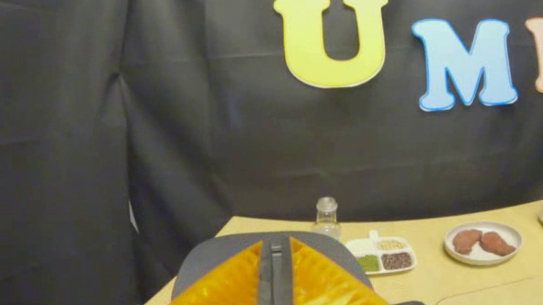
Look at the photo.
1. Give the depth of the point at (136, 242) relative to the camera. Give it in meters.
0.977 m
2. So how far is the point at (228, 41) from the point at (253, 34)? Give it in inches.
3.1 in
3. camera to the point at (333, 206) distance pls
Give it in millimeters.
549 mm
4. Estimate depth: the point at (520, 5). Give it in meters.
0.631 m
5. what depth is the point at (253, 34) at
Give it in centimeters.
79.1 cm
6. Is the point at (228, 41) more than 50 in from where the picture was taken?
no
